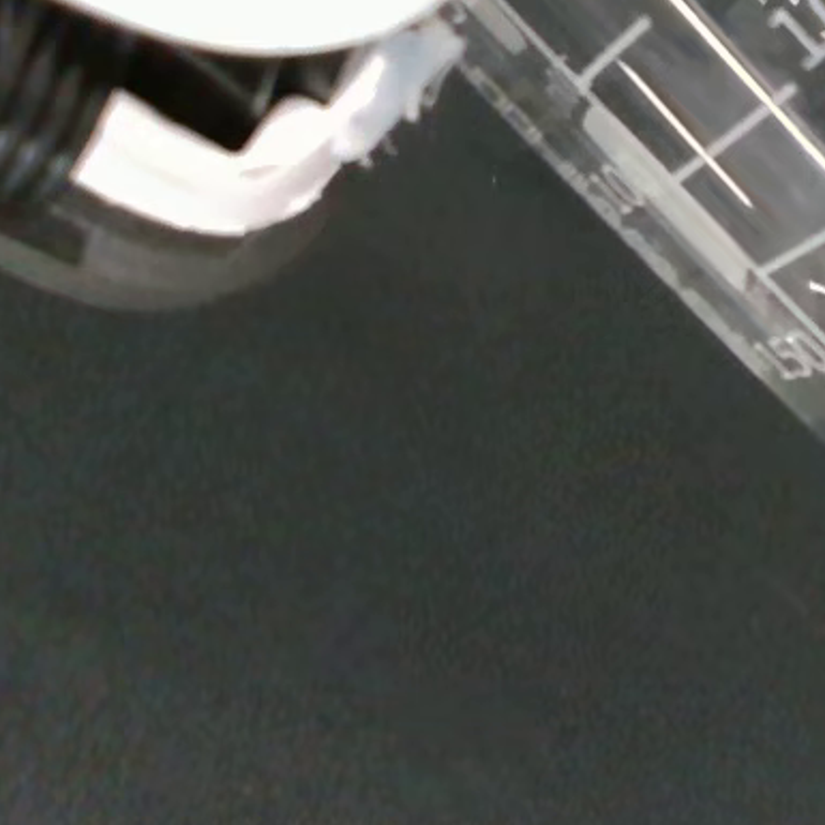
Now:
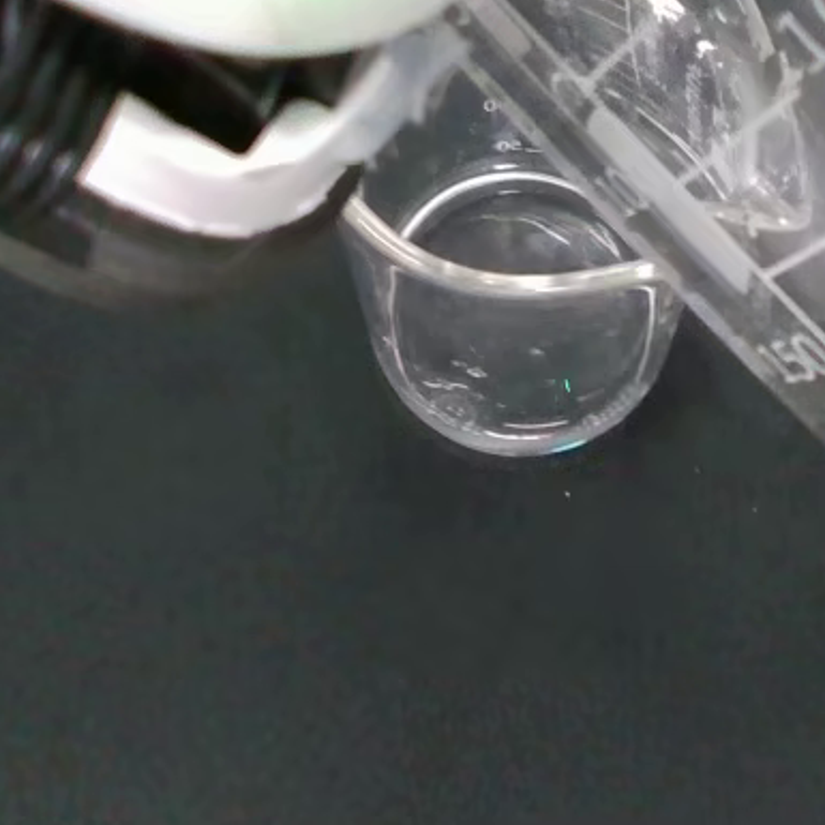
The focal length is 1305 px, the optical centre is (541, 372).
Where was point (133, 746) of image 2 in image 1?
out of view
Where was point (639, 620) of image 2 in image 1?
[351, 323]
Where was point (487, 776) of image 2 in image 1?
[181, 495]
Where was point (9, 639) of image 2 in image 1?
out of view
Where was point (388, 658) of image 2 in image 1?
[56, 370]
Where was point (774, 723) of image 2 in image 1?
[492, 427]
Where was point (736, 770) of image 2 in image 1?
[451, 476]
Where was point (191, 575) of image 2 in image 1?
out of view
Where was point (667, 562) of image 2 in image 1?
[381, 260]
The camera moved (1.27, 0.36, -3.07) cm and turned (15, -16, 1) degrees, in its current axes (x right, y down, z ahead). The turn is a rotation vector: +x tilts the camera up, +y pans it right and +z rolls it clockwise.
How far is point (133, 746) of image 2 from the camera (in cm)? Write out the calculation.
Match in image 1: out of view, so can't triangulate
Estimated depth ≈ 25.5 cm
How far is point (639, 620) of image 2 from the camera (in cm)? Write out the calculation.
Match in image 1: (351, 323)
Lens distortion: small
With the camera's turn undone = (351, 323) rotated by (-15, 16, -1) degrees = (722, 672)
Shift in x = 722 − 639 = 83 px
Pixels from centre = 722 − 541 = 181 px
Depth = (focal length × move right − pixels from centre × move ahead) / shift = (1305 × 1.27 − 181 × (-3.07)) / 83 = (1657.35 − (-555.67)) / 83 = 2213.02 / 83 = 26.7 cm
